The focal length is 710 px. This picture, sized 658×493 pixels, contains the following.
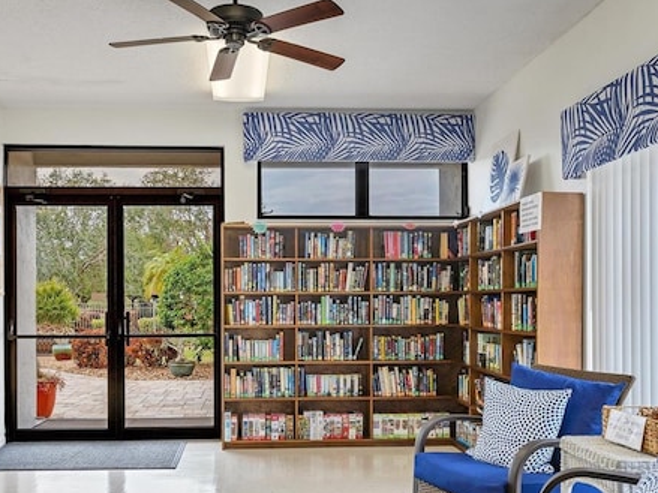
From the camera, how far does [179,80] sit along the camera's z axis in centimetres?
531

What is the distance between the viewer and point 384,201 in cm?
642

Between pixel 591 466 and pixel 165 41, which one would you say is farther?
pixel 165 41

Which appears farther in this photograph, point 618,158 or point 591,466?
point 618,158

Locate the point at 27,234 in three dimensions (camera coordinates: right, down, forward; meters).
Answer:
(-2.66, -0.11, 6.07)

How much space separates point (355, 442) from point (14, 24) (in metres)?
4.08

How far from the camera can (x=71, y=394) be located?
6058 mm

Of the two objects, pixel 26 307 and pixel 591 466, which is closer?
pixel 591 466

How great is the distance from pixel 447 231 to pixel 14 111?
3907mm

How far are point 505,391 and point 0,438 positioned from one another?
4.29 metres

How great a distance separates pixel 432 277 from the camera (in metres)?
6.22

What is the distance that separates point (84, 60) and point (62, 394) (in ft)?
9.66

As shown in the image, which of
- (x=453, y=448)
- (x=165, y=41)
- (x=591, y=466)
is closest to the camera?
(x=591, y=466)

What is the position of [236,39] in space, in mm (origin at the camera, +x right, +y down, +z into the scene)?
(-488, -1080, 3705)

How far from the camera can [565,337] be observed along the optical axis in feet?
14.3

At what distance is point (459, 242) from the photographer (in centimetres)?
618

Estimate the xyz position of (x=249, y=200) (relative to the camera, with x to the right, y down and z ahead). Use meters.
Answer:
(-0.70, -0.41, 6.20)

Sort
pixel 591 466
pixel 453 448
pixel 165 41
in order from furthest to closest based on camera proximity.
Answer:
pixel 453 448 → pixel 165 41 → pixel 591 466

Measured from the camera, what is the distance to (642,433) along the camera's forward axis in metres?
2.83

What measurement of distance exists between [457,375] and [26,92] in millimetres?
4326

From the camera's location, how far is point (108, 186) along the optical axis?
6134 mm

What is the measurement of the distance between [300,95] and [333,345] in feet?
6.91

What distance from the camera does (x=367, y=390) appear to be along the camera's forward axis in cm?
611
